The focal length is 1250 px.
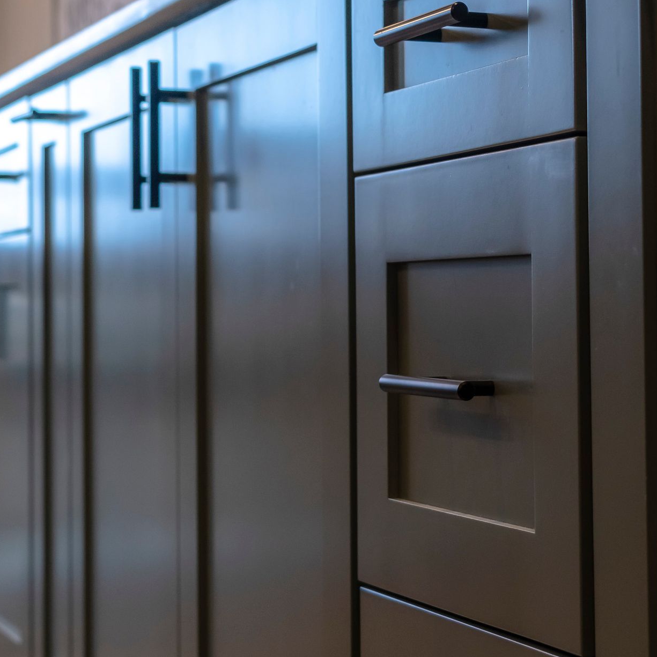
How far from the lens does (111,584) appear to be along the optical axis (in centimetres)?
161

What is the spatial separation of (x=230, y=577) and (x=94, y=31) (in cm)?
74

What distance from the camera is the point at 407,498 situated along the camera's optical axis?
0.98 metres

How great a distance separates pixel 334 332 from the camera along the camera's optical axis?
1.07 meters

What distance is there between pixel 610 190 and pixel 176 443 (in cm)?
78

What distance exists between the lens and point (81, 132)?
1699 mm

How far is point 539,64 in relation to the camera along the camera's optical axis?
808 millimetres

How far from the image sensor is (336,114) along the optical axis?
1.07 metres

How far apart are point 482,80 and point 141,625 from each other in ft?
2.97

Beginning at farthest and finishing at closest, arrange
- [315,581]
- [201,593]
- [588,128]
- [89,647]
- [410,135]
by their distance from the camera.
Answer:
[89,647]
[201,593]
[315,581]
[410,135]
[588,128]

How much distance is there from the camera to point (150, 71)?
140cm

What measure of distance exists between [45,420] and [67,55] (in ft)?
1.74

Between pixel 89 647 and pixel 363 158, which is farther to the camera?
pixel 89 647

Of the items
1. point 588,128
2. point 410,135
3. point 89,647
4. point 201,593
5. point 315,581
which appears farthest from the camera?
point 89,647

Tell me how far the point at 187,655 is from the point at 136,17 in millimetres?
734

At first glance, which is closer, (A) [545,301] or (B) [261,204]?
(A) [545,301]

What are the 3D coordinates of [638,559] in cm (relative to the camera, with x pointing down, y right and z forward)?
(14, 18, 74)

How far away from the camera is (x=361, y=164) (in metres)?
1.02

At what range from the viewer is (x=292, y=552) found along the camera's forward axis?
1170 mm

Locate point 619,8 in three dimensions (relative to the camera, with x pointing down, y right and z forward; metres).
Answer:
(-0.19, 0.17, 0.74)

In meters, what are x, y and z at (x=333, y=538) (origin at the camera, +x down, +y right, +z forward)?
(0.18, 0.00, 1.09)

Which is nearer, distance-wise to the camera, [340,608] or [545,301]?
[545,301]

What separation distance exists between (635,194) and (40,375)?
129cm
